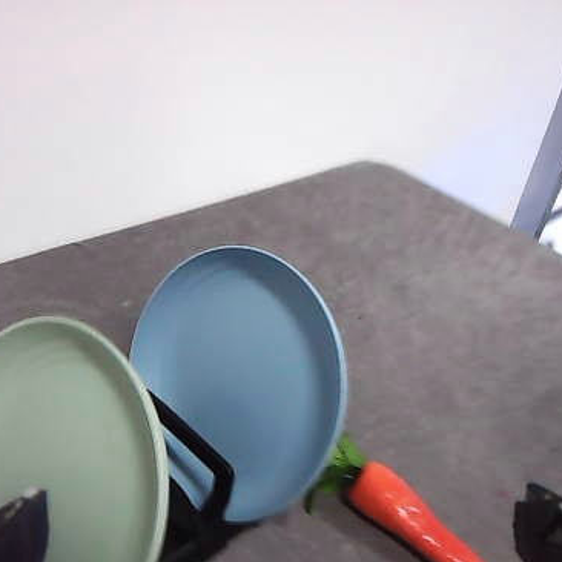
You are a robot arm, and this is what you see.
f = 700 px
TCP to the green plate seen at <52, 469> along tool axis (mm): 291
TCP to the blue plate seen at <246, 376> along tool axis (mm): 377
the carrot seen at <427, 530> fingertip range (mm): 432
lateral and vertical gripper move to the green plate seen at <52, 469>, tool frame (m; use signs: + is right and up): (-0.153, -0.150)
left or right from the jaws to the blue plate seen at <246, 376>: left
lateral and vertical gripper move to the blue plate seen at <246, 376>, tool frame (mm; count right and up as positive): (-30, -118)
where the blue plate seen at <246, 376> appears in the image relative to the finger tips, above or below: above
